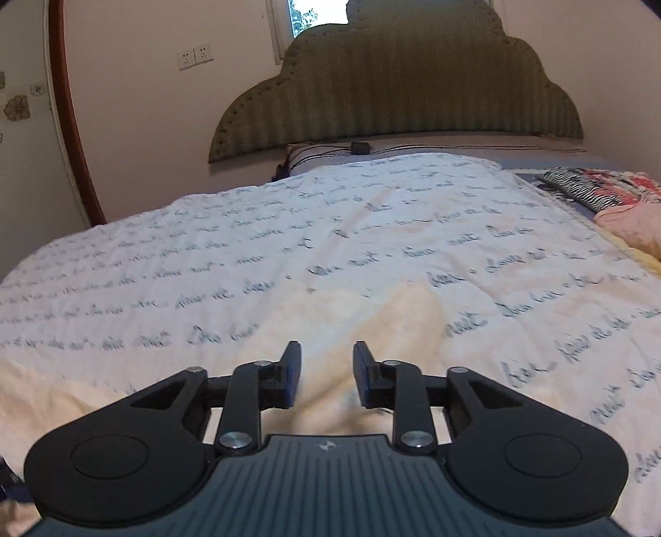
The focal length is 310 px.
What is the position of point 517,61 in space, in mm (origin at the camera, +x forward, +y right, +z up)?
(1141, 1040, 1187)

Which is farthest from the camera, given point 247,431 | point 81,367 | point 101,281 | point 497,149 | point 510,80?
point 510,80

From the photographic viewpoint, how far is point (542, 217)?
1.253 feet

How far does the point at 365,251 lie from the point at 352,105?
1189mm

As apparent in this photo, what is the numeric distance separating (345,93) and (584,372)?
4.609 feet

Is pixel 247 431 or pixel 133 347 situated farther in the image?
pixel 133 347

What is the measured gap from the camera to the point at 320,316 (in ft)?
0.744

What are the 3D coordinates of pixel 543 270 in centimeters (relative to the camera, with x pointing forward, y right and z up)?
(28.0, 23.6, 0.9)

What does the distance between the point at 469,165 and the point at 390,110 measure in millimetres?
864

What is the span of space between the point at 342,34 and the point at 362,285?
1.353 meters

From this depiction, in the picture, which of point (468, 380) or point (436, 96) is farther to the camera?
point (436, 96)

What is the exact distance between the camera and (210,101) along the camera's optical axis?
123.7 cm

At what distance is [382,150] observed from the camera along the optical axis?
1.082 metres

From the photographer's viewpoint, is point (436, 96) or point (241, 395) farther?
point (436, 96)

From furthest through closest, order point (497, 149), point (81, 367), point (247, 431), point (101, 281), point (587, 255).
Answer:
point (497, 149) > point (101, 281) > point (587, 255) > point (81, 367) > point (247, 431)

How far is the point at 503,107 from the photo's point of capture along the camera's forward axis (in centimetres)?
128.8

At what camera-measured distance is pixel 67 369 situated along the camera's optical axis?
0.241m

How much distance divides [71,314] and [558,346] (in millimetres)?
580

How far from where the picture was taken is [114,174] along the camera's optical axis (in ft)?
4.437

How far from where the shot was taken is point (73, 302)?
0.363 m

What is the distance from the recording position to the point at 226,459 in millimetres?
54

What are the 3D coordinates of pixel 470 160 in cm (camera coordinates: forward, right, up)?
(64.7, 34.0, 28.2)

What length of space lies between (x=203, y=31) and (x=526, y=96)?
1.731 m
